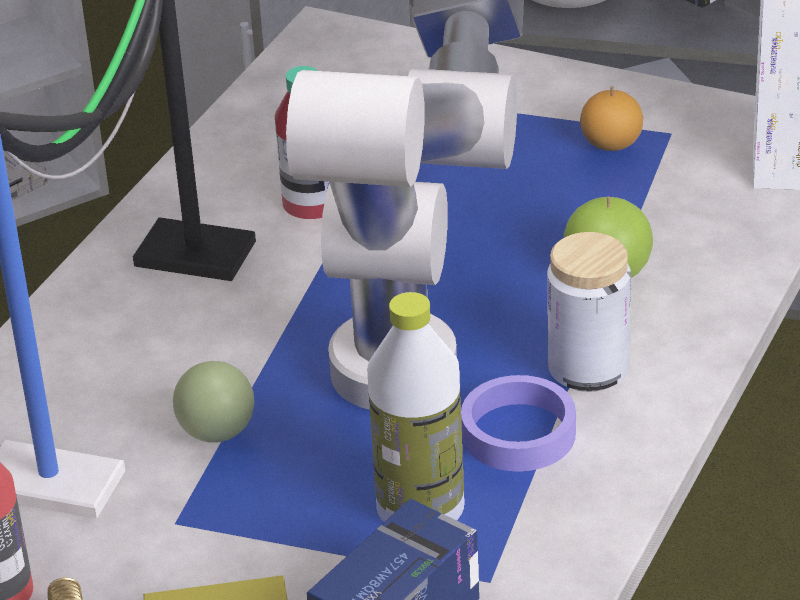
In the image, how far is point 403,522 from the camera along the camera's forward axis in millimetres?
1776

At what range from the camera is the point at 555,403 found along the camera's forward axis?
1.968m

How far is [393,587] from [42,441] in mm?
343

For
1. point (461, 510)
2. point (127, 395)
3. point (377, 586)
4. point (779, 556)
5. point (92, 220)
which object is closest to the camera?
point (377, 586)

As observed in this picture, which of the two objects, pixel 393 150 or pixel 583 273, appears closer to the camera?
pixel 393 150

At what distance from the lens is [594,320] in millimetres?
1946

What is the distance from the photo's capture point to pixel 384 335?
1.963m

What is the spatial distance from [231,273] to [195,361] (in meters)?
0.115

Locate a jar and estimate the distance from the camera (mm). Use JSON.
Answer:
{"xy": [589, 311], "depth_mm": 1940}

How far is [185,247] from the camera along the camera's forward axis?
2.165 metres

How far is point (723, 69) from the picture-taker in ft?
11.434

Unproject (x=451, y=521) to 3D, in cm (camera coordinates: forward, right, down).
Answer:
(177.4, 3.8, 16.4)

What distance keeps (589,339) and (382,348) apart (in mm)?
232

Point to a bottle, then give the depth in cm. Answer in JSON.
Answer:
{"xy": [415, 414], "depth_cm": 179.6}

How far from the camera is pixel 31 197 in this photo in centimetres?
367.4

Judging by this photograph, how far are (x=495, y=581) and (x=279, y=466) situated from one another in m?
0.222

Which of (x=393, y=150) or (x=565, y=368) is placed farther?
(x=565, y=368)

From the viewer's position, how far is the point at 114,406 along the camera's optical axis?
2012mm

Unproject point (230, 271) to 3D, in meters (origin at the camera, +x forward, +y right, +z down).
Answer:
(2.137, -0.151, -0.025)
